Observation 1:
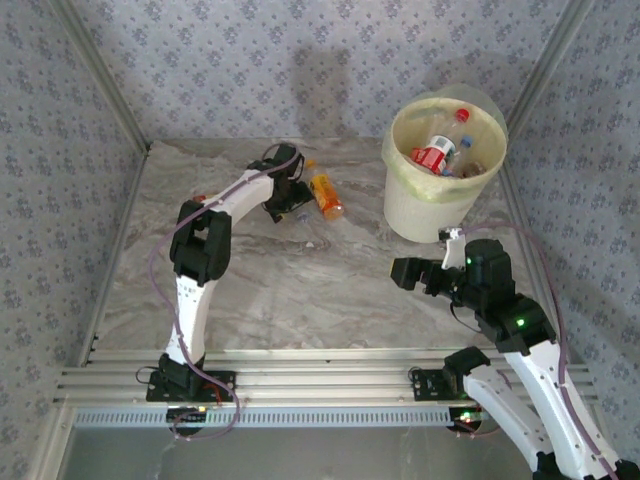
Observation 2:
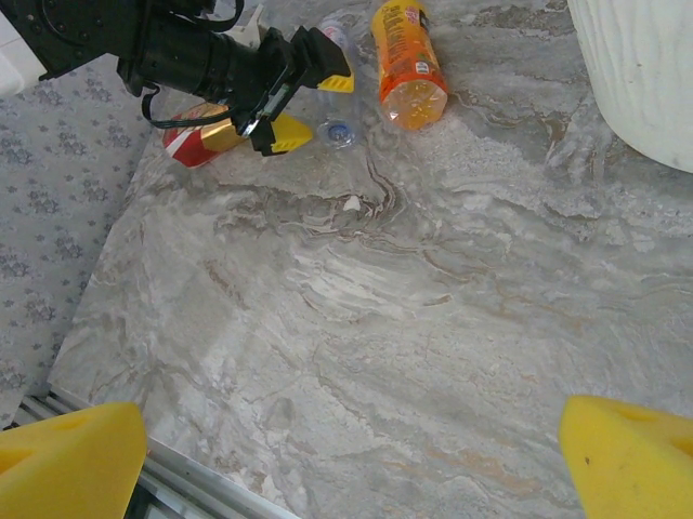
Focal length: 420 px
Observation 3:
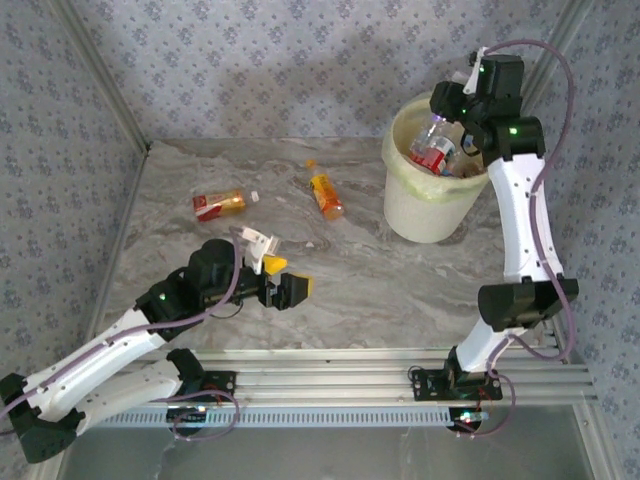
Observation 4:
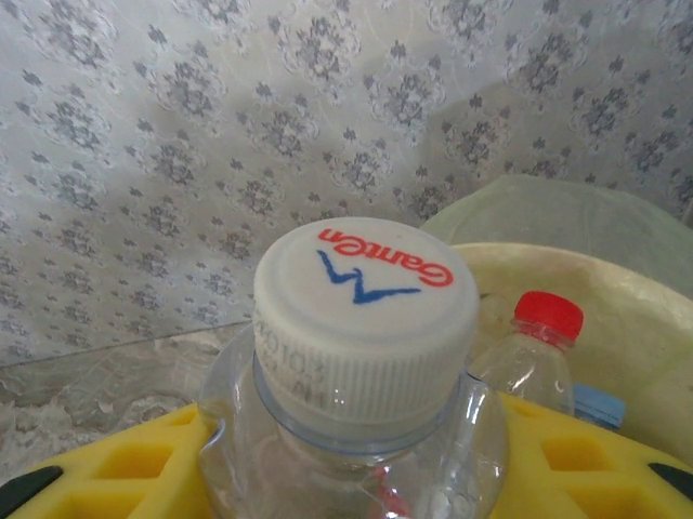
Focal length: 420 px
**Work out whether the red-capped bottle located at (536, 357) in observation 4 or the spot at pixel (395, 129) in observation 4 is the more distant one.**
Of the red-capped bottle located at (536, 357) in observation 4 and the spot at pixel (395, 129) in observation 4, the more distant from the viewpoint is the spot at pixel (395, 129) in observation 4.

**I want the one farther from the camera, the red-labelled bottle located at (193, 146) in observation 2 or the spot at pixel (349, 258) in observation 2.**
Of the red-labelled bottle located at (193, 146) in observation 2 and the spot at pixel (349, 258) in observation 2, the camera is farther from the red-labelled bottle located at (193, 146) in observation 2.

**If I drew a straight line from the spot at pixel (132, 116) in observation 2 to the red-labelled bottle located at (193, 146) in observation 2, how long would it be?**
A straight line from the spot at pixel (132, 116) in observation 2 to the red-labelled bottle located at (193, 146) in observation 2 would be 0.339 meters long.

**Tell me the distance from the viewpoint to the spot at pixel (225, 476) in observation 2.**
From the lens, the spot at pixel (225, 476) in observation 2 is about 0.405 meters away.

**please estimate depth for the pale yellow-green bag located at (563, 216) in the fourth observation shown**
The pale yellow-green bag located at (563, 216) in the fourth observation shown is at a depth of 0.232 meters.

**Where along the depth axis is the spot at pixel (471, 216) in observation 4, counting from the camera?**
The distance from the camera to the spot at pixel (471, 216) in observation 4 comes out to 0.247 meters.

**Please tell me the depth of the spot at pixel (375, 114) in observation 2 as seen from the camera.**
From the lens, the spot at pixel (375, 114) in observation 2 is about 0.473 meters away.

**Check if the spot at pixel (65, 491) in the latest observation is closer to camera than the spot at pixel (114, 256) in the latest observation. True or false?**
true

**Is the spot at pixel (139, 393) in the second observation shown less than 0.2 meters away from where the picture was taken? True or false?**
false

